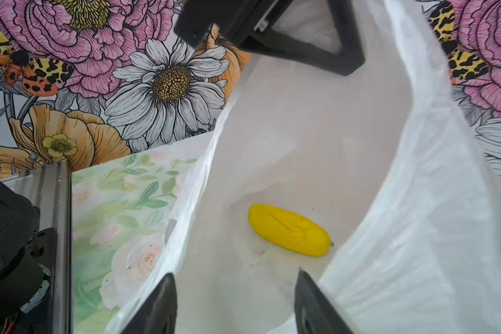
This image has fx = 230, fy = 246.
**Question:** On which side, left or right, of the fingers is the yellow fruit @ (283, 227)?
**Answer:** Right

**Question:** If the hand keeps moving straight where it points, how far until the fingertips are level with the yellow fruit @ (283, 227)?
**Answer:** 7.6 in

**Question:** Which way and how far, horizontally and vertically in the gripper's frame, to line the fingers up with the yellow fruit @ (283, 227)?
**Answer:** 2.9 in to the right, 6.1 in down

